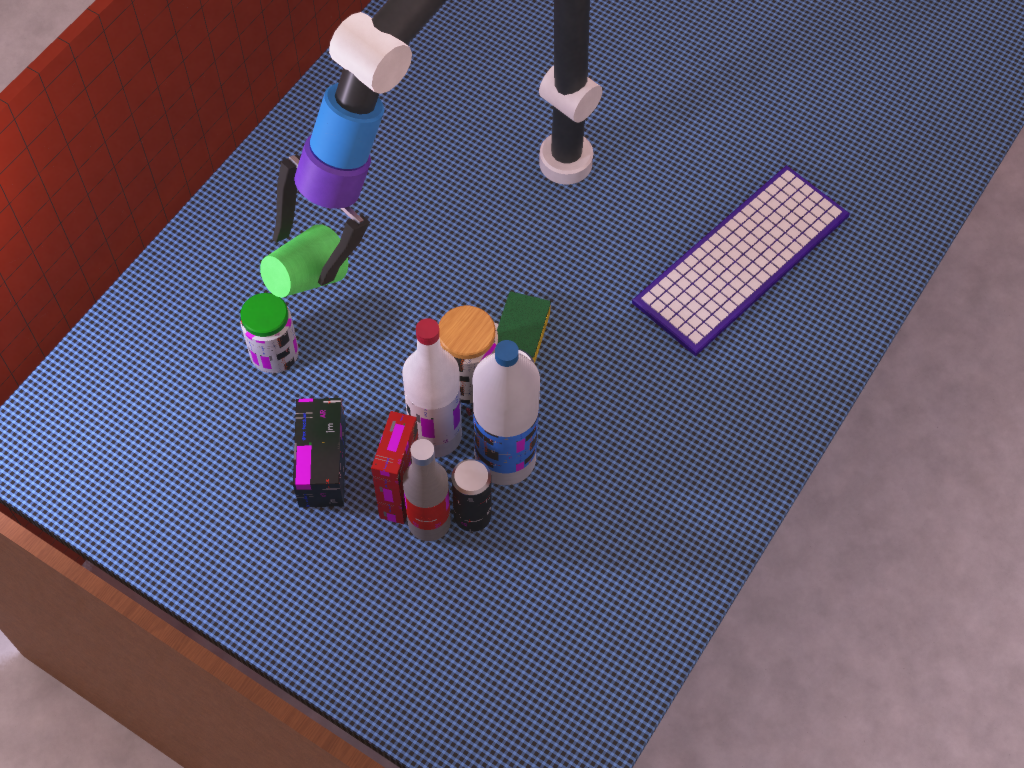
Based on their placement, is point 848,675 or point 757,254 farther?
point 848,675

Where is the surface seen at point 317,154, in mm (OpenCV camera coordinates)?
(-232, -274, 1819)

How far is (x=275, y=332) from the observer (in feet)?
7.049

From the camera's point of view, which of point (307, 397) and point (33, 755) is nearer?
point (307, 397)

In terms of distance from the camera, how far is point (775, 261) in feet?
7.630

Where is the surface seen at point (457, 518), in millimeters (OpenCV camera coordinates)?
(-75, 186, 2106)

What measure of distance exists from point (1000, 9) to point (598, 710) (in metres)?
1.413

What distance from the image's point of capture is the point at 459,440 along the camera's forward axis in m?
2.186

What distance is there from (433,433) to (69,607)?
534 millimetres

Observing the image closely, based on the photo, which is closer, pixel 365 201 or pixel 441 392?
pixel 441 392

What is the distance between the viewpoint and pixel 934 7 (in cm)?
259.3

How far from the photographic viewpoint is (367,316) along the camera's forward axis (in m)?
2.292

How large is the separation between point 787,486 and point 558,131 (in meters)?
0.641

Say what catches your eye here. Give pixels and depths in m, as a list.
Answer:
- bottle [426, 493]: 1.990 m
- box [393, 465]: 1.991 m

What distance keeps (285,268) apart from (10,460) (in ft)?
1.821

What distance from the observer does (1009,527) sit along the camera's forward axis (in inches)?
111.96

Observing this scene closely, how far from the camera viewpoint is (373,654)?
2.043m

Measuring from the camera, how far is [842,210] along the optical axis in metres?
2.375
